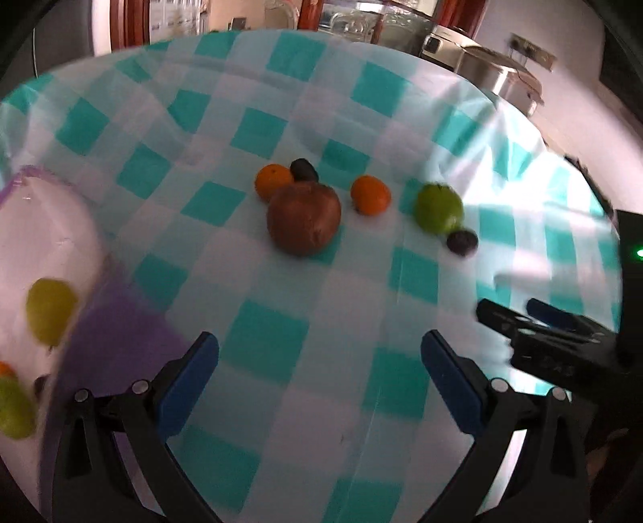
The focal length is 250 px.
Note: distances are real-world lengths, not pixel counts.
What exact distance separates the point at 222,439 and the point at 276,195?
0.196 meters

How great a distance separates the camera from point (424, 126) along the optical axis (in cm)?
25.0

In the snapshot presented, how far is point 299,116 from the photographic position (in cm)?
26.1

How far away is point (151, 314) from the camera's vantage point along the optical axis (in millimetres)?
170

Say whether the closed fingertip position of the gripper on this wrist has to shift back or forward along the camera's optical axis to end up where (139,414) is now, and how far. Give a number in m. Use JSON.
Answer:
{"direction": "back", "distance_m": 0.082}

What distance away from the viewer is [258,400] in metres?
0.156

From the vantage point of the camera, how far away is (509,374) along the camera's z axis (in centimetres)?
19.4

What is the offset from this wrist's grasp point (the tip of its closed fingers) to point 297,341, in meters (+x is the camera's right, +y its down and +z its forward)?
(-0.018, 0.025, 0.056)

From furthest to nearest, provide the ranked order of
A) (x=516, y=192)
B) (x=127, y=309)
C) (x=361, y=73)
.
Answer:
(x=516, y=192), (x=361, y=73), (x=127, y=309)

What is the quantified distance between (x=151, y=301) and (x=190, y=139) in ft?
0.695

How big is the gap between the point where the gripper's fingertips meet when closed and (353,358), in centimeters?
7.3

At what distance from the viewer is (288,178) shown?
24.6 centimetres

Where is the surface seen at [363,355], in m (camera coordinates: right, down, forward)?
(0.034, 0.072, 0.188)

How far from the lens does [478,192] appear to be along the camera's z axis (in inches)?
11.04

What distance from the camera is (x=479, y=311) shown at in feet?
0.503

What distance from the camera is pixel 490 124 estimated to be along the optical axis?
21.8cm

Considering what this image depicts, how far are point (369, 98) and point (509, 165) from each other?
8.10 inches

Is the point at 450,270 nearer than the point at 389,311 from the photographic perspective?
No

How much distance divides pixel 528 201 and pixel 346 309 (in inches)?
12.30

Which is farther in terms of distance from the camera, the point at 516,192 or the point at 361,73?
the point at 516,192

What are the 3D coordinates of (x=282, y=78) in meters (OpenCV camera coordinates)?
(-0.046, -0.223, 0.233)

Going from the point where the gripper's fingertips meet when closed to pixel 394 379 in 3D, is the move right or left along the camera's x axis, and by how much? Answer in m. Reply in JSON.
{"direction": "right", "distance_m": 0.060}

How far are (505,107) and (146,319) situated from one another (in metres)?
0.446

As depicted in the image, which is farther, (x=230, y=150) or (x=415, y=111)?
(x=230, y=150)

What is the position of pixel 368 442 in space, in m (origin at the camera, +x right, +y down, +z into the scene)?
(0.036, 0.133, 0.150)

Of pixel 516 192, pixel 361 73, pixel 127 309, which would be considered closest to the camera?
pixel 127 309

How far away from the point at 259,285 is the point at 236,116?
0.218 meters
